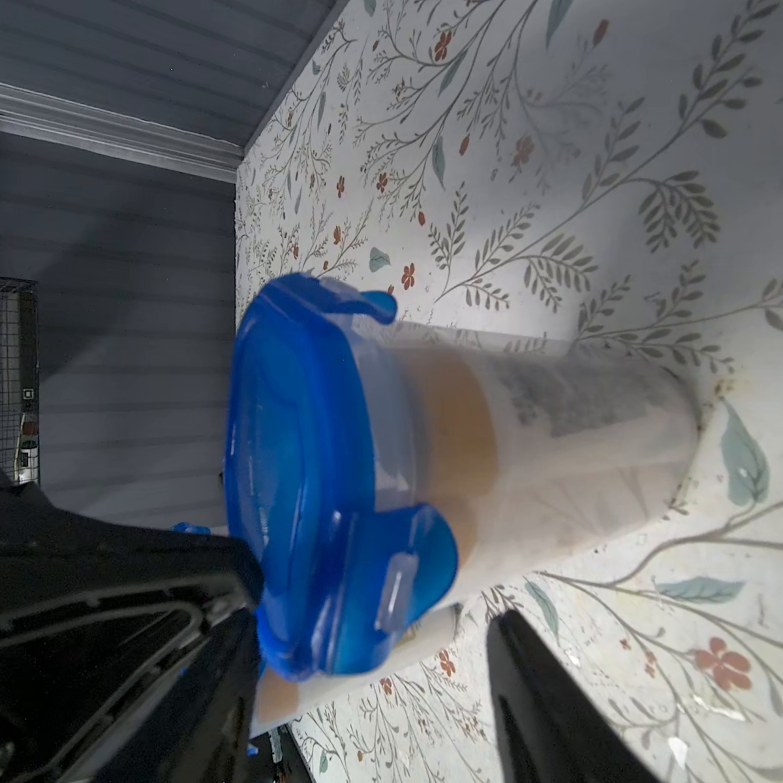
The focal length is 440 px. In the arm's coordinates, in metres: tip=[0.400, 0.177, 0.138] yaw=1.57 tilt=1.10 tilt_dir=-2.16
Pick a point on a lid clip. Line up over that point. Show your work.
Lid clip: at (409, 563)
Where the gripper would land: (686, 544)
Offset right in the image ≈ 0.012 m (as if seen from straight overhead; perspective puts the point's pixel left of the landing spot)
Offset up in the image ≈ 0.018 m (as if seen from straight overhead; perspective puts the point's pixel below the landing spot)
Image right, in the arm's axes = (cos(yaw), sin(yaw)) = (cos(1.57), sin(1.57)) = (0.001, 1.000)
Image up, in the arm's axes = (-sin(yaw), cos(yaw)) = (-1.000, 0.001)
Move = offset right · image right + offset up · image up = 0.012 · (0.001, 1.000) + 0.018 · (-1.000, 0.001) = (-0.018, 0.012) m
Target = tip + move = (0.400, 0.177) + (-0.018, 0.012) = (0.382, 0.189) m
Distance to move = √((-0.018)² + 0.012²) = 0.022 m
Lined up already (within 0.02 m)? 0.022 ≥ 0.02, so no
